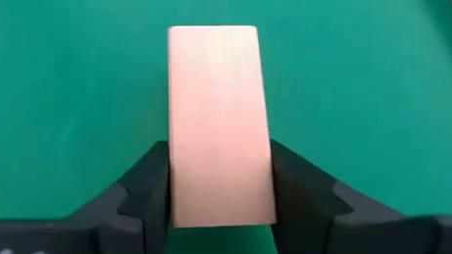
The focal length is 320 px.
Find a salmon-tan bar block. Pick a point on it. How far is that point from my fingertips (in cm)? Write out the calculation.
Where the fingertips would meet: pixel (211, 154), depth ≈ 10.9 cm
Salmon-tan bar block: pixel (222, 177), depth ≈ 8.8 cm
Ahead = object depth − fingertip depth = 8.8 − 10.9 = -2.1 cm
Right of the fingertips ≈ 0.1 cm
Down from the fingertips ≈ 0.3 cm
Distance = √(ahead² + right² + down²) = √((-2.1)² + 0.1² + 0.3²) = 2.1 cm
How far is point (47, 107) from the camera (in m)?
0.125
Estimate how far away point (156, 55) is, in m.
0.134
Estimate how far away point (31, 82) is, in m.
0.128
